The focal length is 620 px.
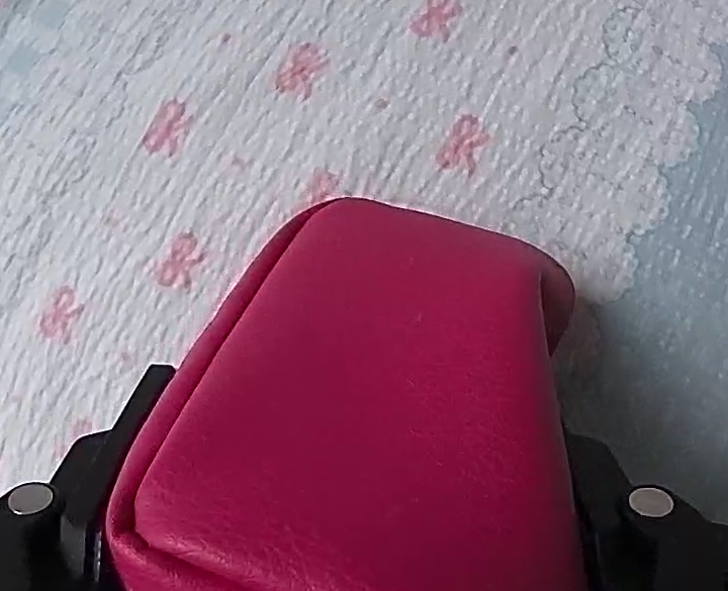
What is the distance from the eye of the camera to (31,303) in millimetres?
164

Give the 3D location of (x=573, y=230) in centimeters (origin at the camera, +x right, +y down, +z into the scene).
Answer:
(5.5, -1.6, 15.6)

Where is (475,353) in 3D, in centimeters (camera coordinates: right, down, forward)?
(1.8, 0.9, 9.9)

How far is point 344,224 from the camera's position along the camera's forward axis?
0.127m

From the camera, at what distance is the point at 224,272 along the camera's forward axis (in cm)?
16.1

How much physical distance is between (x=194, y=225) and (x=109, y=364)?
46 millimetres

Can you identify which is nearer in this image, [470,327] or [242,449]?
[242,449]

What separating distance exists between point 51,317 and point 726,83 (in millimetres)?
208

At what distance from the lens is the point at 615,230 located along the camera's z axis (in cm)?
15.5

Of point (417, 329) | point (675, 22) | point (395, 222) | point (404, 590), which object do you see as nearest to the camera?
point (404, 590)

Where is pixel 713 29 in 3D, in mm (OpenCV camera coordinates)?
(106, -76, 153)

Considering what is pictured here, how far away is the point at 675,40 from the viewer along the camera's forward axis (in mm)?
154

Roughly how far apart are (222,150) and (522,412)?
0.360ft

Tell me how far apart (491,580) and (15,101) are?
7.21 inches

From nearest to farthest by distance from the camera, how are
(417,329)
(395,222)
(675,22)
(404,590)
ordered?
(404,590)
(417,329)
(395,222)
(675,22)

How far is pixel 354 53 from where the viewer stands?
16.0cm

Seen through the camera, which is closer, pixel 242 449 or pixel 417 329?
pixel 242 449

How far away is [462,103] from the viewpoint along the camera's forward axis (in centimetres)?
15.8

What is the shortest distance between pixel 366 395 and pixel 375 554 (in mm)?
26

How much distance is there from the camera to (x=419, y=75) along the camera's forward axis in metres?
0.159

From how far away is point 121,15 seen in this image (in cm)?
16.4

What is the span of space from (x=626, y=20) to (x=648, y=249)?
0.066 metres

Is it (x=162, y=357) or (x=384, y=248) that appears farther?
(x=162, y=357)
